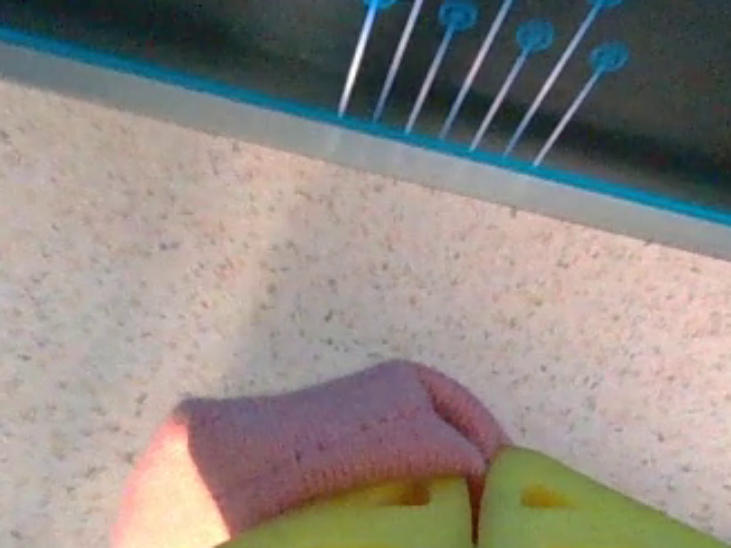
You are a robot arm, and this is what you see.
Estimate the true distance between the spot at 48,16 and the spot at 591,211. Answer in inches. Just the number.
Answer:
11.5
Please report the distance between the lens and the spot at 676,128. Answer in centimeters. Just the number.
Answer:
42.8
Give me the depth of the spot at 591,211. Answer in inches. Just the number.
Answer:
18.1
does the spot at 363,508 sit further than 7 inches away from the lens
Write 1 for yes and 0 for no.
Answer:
0
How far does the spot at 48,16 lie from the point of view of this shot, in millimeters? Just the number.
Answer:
431
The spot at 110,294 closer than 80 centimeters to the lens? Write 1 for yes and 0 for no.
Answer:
1
